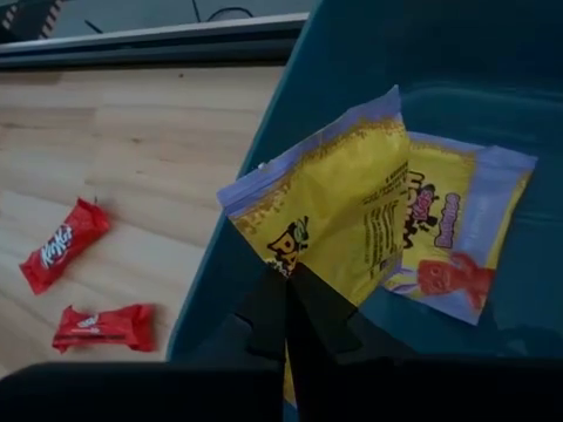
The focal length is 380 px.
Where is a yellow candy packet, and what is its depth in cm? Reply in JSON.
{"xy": [467, 177], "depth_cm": 17.3}
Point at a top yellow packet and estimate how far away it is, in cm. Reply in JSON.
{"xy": [317, 205], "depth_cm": 10.4}
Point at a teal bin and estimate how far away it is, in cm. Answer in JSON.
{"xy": [496, 63], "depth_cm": 17.2}
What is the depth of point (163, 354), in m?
0.241
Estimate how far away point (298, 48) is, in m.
0.152
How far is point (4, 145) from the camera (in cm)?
41.2
